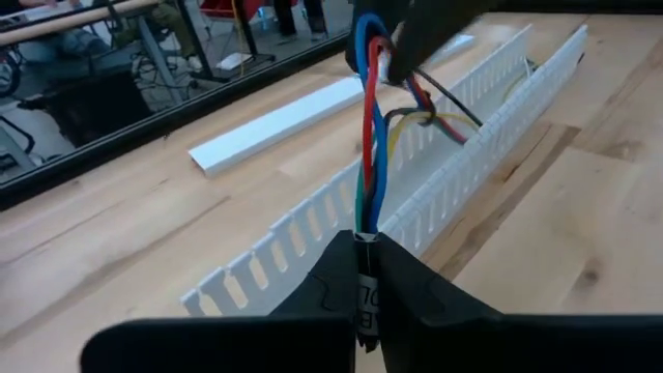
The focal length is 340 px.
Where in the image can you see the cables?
[370, 135]

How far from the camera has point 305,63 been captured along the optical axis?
0.50m

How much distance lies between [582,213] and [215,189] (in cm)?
26.9

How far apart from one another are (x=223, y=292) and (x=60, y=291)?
5.83 inches

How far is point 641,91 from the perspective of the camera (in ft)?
0.95

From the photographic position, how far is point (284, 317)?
35 mm

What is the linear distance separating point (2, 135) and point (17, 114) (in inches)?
16.77

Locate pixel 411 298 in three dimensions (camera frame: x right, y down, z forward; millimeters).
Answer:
(15, 21, 64)

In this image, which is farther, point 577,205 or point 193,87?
point 193,87

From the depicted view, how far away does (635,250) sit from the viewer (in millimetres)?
176

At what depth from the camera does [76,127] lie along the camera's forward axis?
199.8cm

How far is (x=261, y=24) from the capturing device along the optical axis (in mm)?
3863

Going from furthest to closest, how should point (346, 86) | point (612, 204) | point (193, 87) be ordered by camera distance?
1. point (193, 87)
2. point (346, 86)
3. point (612, 204)

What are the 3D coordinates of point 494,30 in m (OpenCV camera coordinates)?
(0.231, -0.229, 0.479)

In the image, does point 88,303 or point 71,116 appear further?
point 71,116

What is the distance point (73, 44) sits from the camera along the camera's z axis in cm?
210.3

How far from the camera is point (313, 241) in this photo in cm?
20.6

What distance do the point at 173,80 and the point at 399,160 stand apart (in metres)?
2.64
